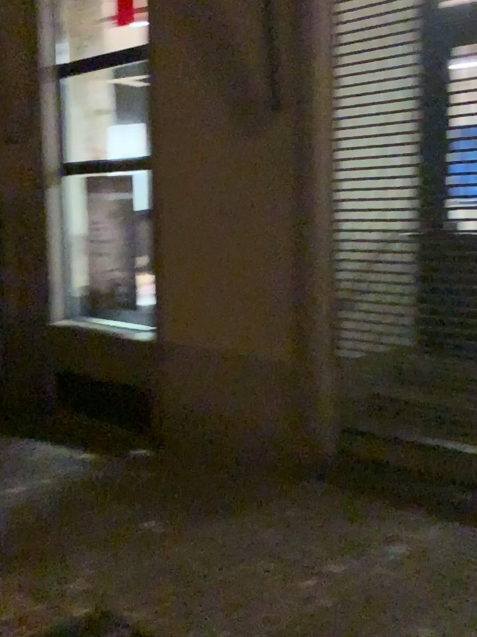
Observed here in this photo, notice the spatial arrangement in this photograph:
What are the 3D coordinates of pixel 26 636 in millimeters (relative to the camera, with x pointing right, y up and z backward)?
(-881, -1315, -3532)

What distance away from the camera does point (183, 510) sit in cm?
483

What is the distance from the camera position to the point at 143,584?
392 centimetres

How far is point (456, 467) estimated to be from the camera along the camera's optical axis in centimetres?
463

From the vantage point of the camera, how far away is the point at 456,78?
4445mm

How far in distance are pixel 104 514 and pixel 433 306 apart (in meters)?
2.22

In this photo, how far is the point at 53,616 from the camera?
3.69 m

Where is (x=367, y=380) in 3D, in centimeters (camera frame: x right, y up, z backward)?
(77, -37, -498)

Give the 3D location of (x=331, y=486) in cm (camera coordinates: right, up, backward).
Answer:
(56, -100, -499)

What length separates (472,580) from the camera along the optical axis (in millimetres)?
3689

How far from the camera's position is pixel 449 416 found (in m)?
4.69

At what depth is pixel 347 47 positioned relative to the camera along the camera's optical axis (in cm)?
479

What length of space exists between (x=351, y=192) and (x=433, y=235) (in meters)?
0.59

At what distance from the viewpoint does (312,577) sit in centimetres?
386
